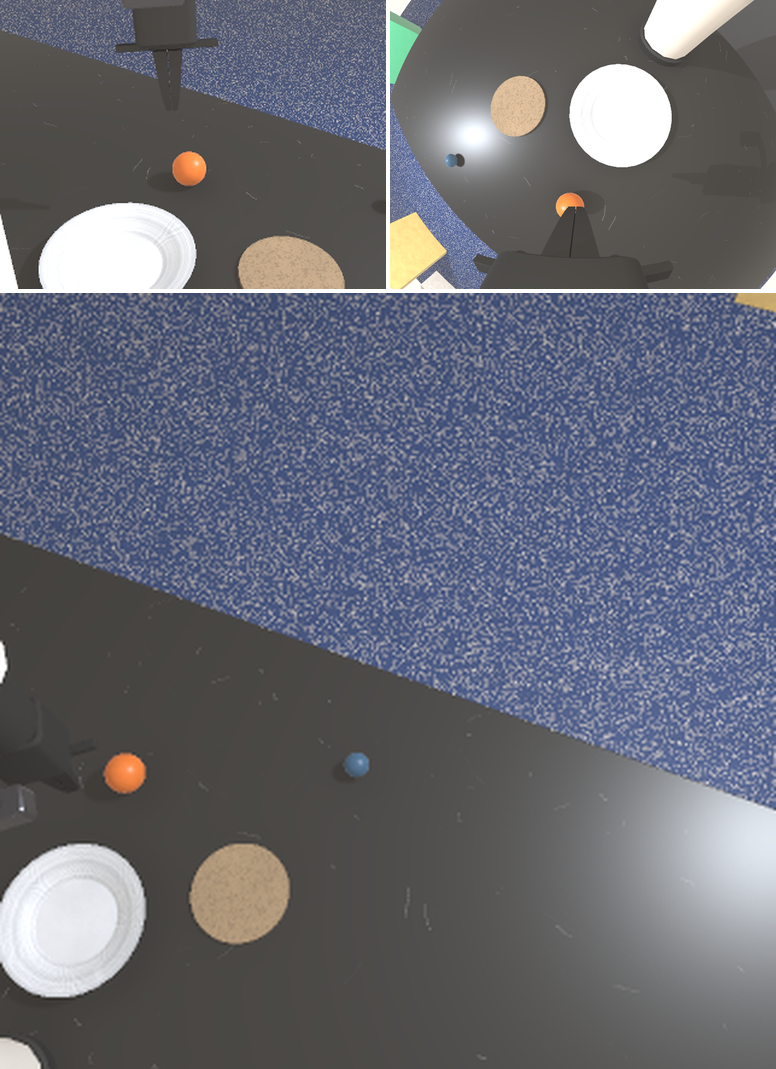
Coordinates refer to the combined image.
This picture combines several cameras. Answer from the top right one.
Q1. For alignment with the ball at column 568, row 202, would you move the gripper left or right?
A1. left

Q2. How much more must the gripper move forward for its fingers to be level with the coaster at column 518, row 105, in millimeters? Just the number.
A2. 135

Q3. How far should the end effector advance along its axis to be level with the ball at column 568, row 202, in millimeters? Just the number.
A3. 85

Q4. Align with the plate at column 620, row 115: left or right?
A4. right

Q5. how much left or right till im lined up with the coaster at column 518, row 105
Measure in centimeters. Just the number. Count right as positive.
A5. -9.5

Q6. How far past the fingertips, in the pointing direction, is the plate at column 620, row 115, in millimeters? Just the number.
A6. 125

